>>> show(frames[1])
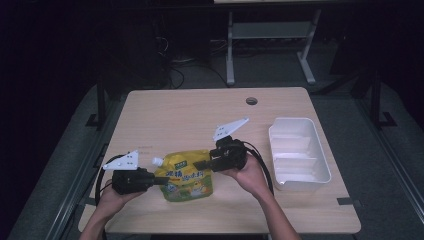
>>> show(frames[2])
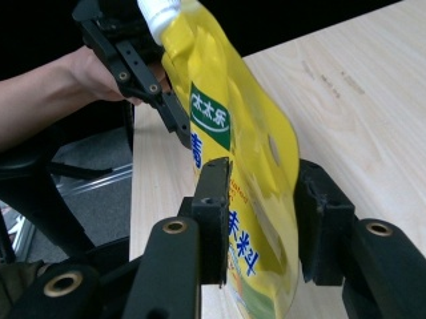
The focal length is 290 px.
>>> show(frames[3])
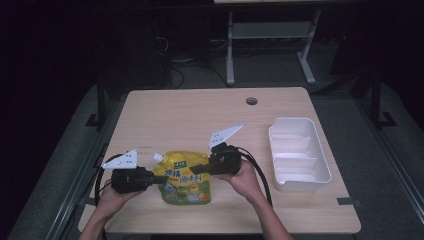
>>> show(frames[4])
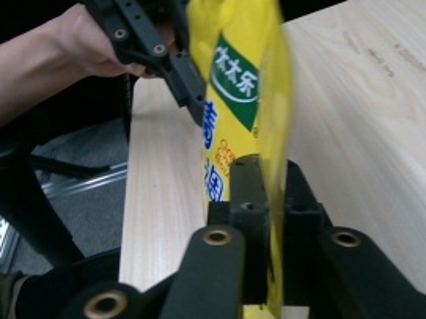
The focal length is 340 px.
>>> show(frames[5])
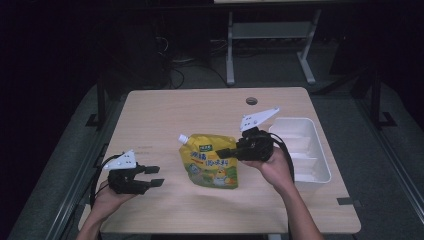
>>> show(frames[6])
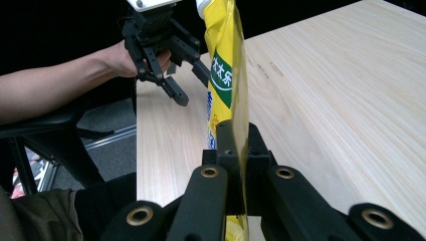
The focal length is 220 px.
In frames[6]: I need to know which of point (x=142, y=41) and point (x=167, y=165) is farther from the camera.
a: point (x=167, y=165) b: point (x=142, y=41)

a

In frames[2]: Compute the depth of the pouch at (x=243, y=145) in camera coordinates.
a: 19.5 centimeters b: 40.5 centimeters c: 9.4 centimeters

c

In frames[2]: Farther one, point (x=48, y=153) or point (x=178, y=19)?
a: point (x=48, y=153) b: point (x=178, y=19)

a

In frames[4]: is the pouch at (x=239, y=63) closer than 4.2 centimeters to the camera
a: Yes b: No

b

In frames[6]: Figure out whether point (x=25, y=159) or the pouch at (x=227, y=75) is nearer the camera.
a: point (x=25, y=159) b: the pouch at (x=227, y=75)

b

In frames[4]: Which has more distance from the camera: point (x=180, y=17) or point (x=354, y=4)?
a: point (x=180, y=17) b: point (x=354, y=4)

b

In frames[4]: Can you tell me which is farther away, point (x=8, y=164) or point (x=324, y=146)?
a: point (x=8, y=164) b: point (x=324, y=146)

a

